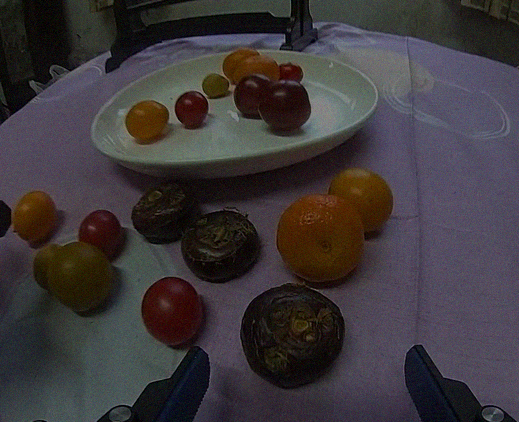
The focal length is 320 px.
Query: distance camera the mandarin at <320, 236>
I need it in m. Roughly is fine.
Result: I'd say 0.14 meters.
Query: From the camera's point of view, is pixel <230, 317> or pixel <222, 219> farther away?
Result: My answer is pixel <222, 219>.
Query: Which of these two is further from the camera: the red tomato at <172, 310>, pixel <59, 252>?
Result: My answer is pixel <59, 252>.
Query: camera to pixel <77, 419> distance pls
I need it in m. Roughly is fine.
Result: Close to 0.11 meters.
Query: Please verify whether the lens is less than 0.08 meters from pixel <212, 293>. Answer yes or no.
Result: No
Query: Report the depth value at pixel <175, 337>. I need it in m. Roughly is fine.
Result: About 0.13 meters from the camera.
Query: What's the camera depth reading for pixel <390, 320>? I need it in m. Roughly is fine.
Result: 0.14 meters, roughly.
